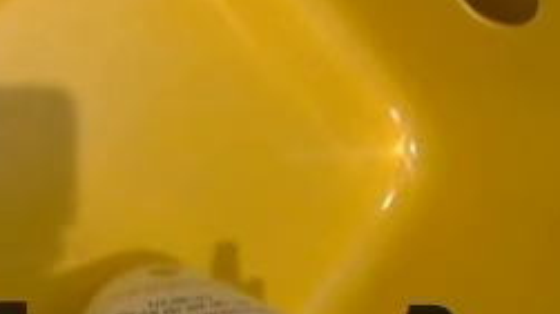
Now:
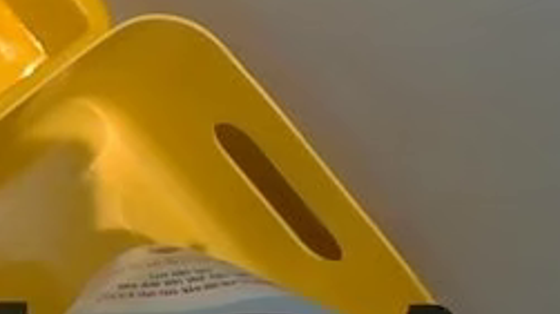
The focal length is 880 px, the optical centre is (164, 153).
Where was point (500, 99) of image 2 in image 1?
out of view
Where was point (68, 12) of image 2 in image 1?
out of view
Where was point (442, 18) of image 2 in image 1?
out of view
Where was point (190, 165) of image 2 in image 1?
out of view
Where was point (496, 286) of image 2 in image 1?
out of view
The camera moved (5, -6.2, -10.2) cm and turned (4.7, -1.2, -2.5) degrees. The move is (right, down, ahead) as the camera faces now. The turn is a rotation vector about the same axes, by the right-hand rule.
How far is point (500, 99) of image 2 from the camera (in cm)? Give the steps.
Match in image 1: out of view, so can't triangulate
Depth by eye ≈ 26.0 cm
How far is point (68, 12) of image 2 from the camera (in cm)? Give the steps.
Match in image 1: out of view, so can't triangulate
Depth by eye ≈ 37.9 cm
